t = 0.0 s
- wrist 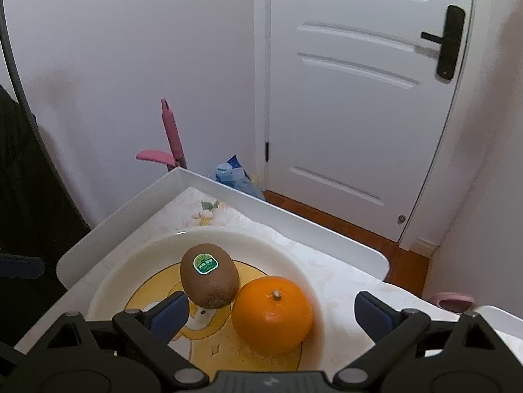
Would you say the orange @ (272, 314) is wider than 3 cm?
yes

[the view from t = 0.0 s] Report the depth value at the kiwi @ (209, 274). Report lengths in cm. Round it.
22

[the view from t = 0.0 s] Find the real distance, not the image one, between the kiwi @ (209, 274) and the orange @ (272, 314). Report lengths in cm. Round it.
6

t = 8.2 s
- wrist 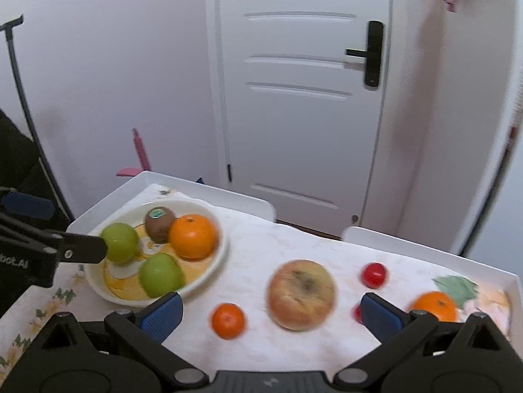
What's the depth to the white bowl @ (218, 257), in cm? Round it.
32

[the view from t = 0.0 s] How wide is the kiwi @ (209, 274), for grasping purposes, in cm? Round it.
5

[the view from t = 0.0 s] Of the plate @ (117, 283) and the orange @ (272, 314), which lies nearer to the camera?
orange

